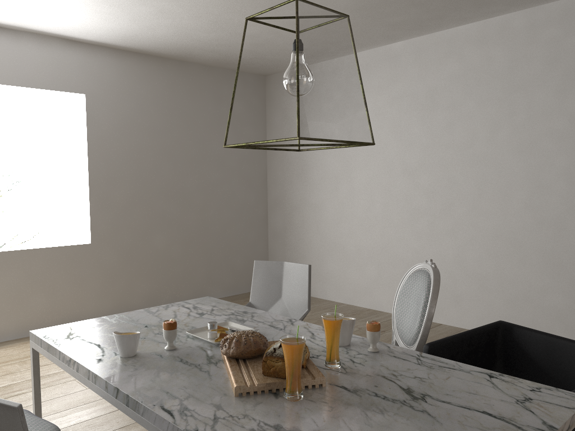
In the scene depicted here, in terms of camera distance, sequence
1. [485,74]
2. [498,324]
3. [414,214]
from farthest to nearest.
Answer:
[414,214] → [485,74] → [498,324]

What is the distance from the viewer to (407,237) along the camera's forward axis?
169 inches

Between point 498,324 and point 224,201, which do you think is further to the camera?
point 224,201

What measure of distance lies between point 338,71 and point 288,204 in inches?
159

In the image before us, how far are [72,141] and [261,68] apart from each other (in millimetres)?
1982

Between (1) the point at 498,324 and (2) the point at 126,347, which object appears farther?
(1) the point at 498,324

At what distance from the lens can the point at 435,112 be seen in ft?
13.3

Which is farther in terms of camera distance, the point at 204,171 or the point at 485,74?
the point at 204,171

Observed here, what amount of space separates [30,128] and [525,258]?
412cm

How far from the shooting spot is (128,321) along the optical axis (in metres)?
2.14

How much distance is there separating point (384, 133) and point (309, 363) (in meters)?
3.23

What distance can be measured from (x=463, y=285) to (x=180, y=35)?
9.90 ft

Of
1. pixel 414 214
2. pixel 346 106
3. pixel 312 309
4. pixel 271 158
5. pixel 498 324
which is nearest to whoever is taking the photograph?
pixel 346 106

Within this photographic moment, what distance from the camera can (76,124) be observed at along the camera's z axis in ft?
14.9

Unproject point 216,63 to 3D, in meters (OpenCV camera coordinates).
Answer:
(-0.70, -1.50, 4.91)

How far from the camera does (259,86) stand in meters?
5.48

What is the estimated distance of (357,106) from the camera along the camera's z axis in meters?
1.37

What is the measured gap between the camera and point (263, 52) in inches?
179

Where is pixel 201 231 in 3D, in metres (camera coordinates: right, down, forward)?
(-0.86, 0.16, 5.02)

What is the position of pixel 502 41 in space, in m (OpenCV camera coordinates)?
(1.57, -1.27, 3.63)

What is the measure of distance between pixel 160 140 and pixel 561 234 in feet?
11.2

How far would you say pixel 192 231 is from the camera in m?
4.95

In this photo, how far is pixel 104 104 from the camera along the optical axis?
429 centimetres
